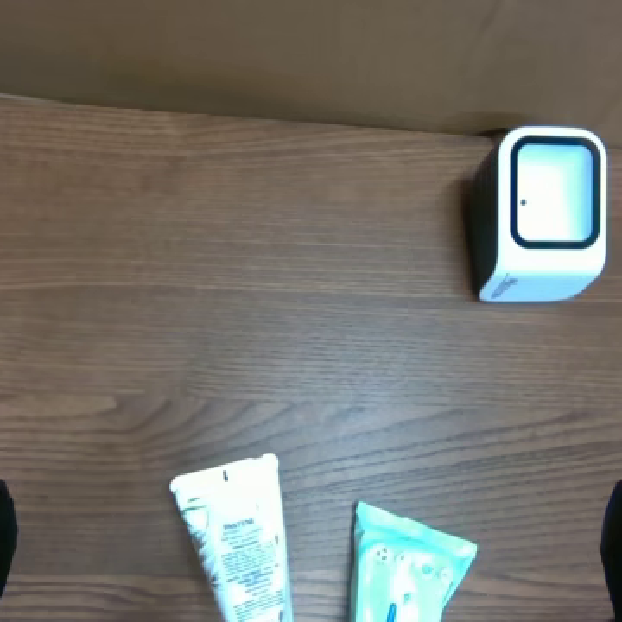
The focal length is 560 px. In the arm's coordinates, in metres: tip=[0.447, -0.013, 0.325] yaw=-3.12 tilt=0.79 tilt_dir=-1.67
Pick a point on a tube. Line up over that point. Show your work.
Tube: at (225, 495)
Spot straight below the gripper: (239, 504)
Offset right in the image ≈ -0.010 m
Offset up in the image ≈ 0.006 m
Image right, in the arm's axes = (cos(yaw), sin(yaw)) = (cos(-3.12), sin(-3.12)) = (-1.000, -0.022)
Image up, in the arm's axes = (-sin(yaw), cos(yaw)) = (0.022, -1.000)
Move = offset right * image right + offset up * image up = -0.010 * (-1.000, -0.022) + 0.006 * (0.022, -1.000) = (0.010, -0.006) m
Target = tip + move = (0.447, -0.013) + (0.010, -0.006) = (0.457, -0.019) m
Distance to move = sqrt(0.010^2 + (-0.006)^2) = 0.012 m
Lined up to begin with (within 0.02 m)? 0.012 < 0.02, so yes
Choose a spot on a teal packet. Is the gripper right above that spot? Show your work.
Teal packet: at (413, 560)
Spot straight below the gripper: (239, 504)
Offset right in the image ≈ 0.122 m
Offset up in the image ≈ -0.037 m
Image right, in the arm's axes = (cos(yaw), sin(yaw)) = (cos(-3.12), sin(-3.12)) = (-1.000, -0.022)
Image up, in the arm's axes = (-sin(yaw), cos(yaw)) = (0.022, -1.000)
Move = offset right * image right + offset up * image up = 0.122 * (-1.000, -0.022) + (-0.037) * (0.022, -1.000) = (-0.123, 0.034) m
Target = tip + move = (0.447, -0.013) + (-0.123, 0.034) = (0.324, 0.021) m
Distance to move = sqrt((-0.123)^2 + 0.034^2) = 0.128 m
Lined up (within 0.02 m)? 0.128 >= 0.02, so no
